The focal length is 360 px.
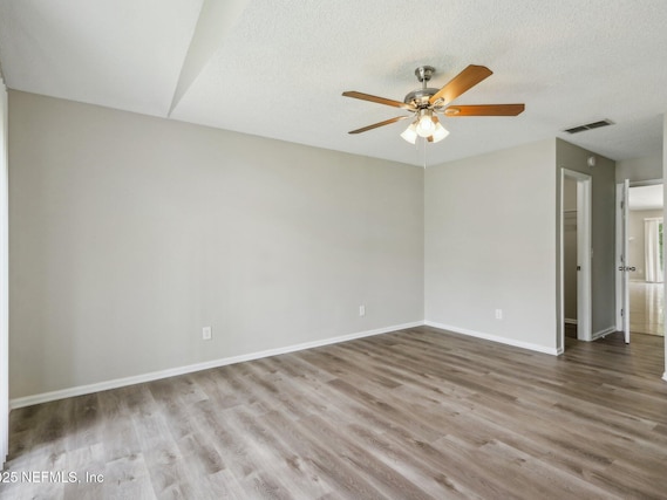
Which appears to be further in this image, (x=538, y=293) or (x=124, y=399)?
(x=538, y=293)

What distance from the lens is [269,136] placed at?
3.99 m

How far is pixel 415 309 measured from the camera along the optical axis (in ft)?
17.6

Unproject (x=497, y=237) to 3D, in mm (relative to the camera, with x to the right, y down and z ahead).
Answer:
(2123, -166, 4504)

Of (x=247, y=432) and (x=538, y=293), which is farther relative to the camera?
(x=538, y=293)

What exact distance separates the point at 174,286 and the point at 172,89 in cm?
176

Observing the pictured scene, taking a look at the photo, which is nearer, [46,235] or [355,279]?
[46,235]

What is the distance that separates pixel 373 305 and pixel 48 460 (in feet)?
11.8

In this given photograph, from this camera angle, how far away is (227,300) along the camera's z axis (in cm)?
380

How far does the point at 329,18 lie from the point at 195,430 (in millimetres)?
2685

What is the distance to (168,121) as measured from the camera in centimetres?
349

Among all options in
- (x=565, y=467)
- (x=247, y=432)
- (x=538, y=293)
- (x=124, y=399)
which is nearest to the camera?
(x=565, y=467)

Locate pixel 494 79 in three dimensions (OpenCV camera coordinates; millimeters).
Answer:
(1162, -1233, 2519)

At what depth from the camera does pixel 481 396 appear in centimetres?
288

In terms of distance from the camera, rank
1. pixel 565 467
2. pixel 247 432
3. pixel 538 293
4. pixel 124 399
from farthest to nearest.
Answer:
1. pixel 538 293
2. pixel 124 399
3. pixel 247 432
4. pixel 565 467

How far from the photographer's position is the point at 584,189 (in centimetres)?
443

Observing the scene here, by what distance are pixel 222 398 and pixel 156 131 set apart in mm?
2493

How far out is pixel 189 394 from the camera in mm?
3061

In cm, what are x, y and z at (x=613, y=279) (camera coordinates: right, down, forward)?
(401, 42, 492)

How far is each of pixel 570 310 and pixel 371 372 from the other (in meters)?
4.05

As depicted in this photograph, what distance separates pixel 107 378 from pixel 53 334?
1.86ft

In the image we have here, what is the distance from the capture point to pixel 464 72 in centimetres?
183

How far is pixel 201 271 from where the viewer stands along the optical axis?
3641 mm
